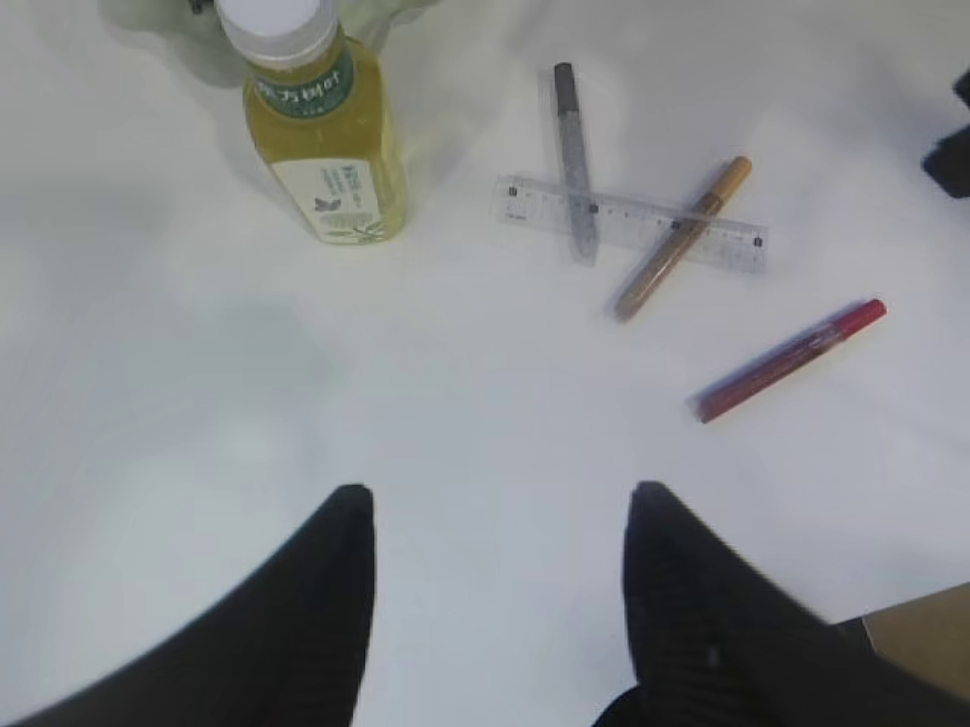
**Question:** Is the ruler at (531, 203) within 5 cm of where the gripper's forward line would pass?
**Answer:** yes

**Question:** To get the ruler at (531, 203) over to the bottle at (319, 117), would it have to go right or left in the image?
**Answer:** left

**Question:** Are the robot's fingers to the left of the red pen at (752, 379)?
**Answer:** yes

**Question:** To reach the bottle at (319, 117) in this image, which way should the red pen at (752, 379) go vertically?
**Answer:** up

**Question:** to bring the bottle at (319, 117) to the ruler at (531, 203), closer to camera or farther from camera?
**Answer:** farther

